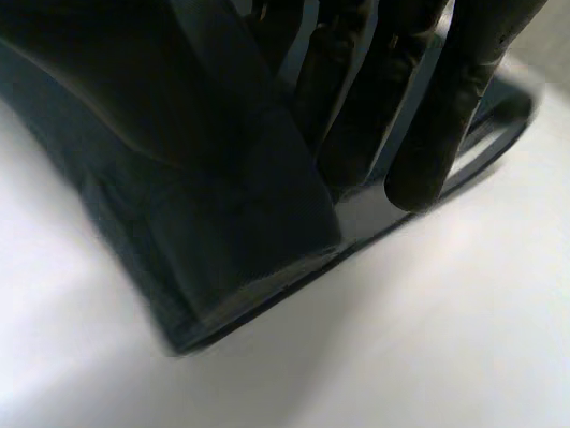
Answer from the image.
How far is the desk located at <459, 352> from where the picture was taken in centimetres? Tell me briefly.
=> Roughly 29.3 cm from the viewpoint.
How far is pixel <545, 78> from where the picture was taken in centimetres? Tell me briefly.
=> Roughly 59.4 cm from the viewpoint.
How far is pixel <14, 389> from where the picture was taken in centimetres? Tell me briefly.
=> Roughly 22.7 cm from the viewpoint.
